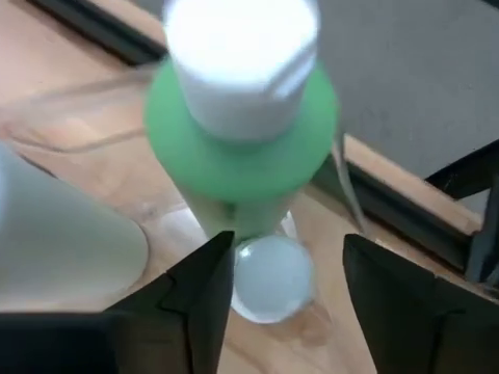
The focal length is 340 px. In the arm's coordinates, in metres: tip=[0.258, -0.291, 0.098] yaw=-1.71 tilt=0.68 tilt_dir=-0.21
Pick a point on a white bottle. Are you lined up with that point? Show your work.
White bottle: at (33, 249)
Going straight down, the gripper lands at: (290, 248)
Error right in the image ≈ -0.074 m
Error up in the image ≈ -0.002 m
Image right, in the arm's axes = (cos(yaw), sin(yaw)) = (cos(-1.71), sin(-1.71)) = (-0.139, -0.990)
Image up, in the arm's axes = (-sin(yaw), cos(yaw)) = (0.990, -0.139)
Move = error right * image right + error up * image up = -0.074 * (-0.139, -0.990) + (-0.002) * (0.990, -0.139) = (0.008, 0.074) m
Target = tip + move = (0.258, -0.291) + (0.008, 0.074) = (0.266, -0.217) m
Length of the move = sqrt(0.008^2 + 0.074^2) = 0.074 m
Lined up (within 0.02 m)? 0.074 >= 0.02, so no
